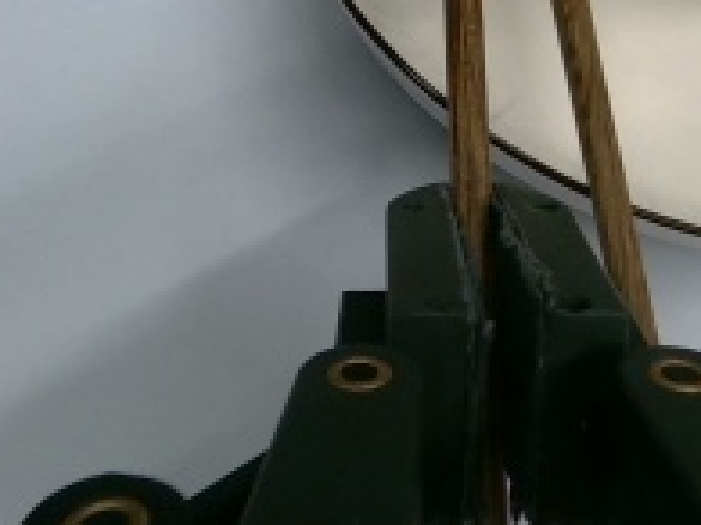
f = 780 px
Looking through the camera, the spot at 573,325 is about 3.0 in away.
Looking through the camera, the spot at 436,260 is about 3.5 in away.
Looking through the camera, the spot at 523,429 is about 3.3 in away.
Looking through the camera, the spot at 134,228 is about 5.8 in away.
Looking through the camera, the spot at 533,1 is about 6.6 in away.
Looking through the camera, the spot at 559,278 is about 3.2 in away.
